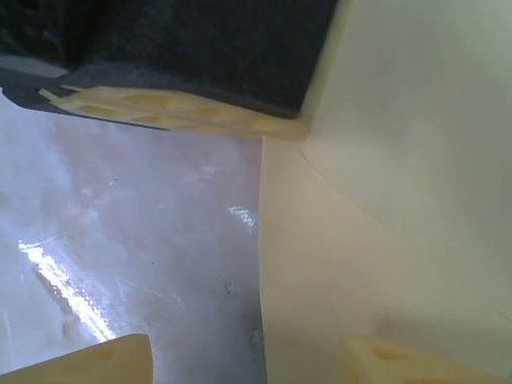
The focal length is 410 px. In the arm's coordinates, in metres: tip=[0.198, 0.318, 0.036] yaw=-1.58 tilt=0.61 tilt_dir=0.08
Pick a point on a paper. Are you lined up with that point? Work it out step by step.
Paper: at (407, 207)
Going straight down, the gripper lands at: (250, 332)
Offset right in the image: about 0.049 m
Offset up in the image: about 0.037 m
Image right, in the arm's axes = (cos(yaw), sin(yaw)) = (cos(-1.58), sin(-1.58)) = (-0.009, -1.000)
Image up, in the arm's axes = (-sin(yaw), cos(yaw)) = (1.000, -0.009)
Move = offset right * image right + offset up * image up = 0.049 * (-0.009, -1.000) + 0.037 * (1.000, -0.009) = (0.037, -0.049) m
Target = tip + move = (0.198, 0.318) + (0.037, -0.049) = (0.235, 0.269) m
Length of the move = sqrt(0.037^2 + (-0.049)^2) = 0.061 m
Lined up (within 0.02 m)? 0.061 >= 0.02, so no
